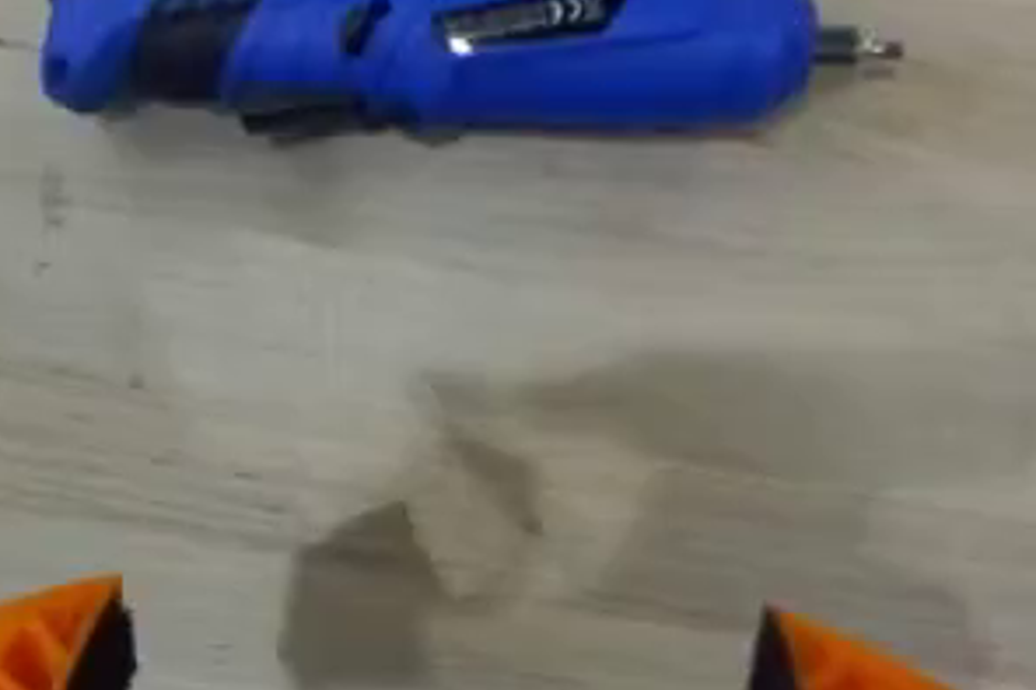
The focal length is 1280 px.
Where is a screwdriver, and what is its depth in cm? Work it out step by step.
Pixel: (428, 36)
Opposite edges: (42, 34), (816, 20)
Apparent size = √((816 - 42)² + (34 - 20)²) = 774 px
Real size ≈ 20.1 cm
Distance = focal length · real size / apparent size = 1280 · 20.1 / 774 = 33.2 cm
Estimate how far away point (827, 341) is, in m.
0.359
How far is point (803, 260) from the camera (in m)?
0.358
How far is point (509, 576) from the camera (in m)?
0.371
